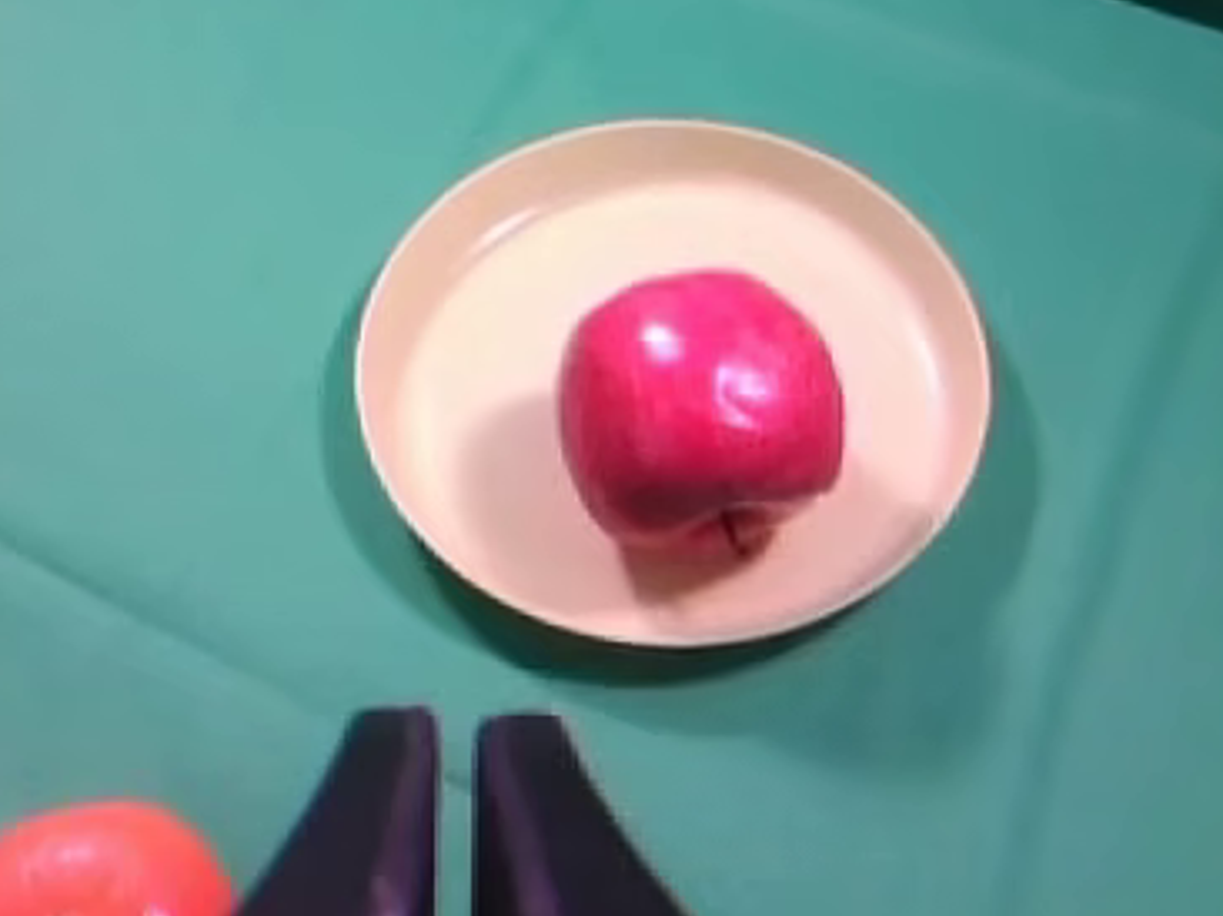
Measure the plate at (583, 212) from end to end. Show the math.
Physical size ≈ 15.8 cm
Opposite edges: (359, 384), (990, 384)
Apparent size = 990 - 359 = 631 px
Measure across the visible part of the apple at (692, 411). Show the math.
Physical size ≈ 6.4 cm
Opposite edges: (559, 411), (843, 411)
Apparent size = 843 - 559 = 284 px
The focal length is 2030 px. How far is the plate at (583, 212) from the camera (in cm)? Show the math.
Distance from the camera = focal length · physical size / apparent size = 2030 · 15.8 / 631 = 50.8 cm
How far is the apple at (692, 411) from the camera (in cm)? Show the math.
Distance from the camera = focal length · physical size / apparent size = 2030 · 6.4 / 284 = 45.7 cm
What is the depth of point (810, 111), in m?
0.571
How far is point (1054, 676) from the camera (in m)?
0.485
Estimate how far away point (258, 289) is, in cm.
55.1
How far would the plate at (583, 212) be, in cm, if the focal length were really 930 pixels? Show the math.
Distance from the camera = focal length · physical size / apparent size = 930 · 15.8 / 631 = 23.3 cm
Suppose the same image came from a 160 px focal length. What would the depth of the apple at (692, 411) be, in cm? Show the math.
Distance from the camera = focal length · physical size / apparent size = 160 · 6.4 / 284 = 3.6 cm
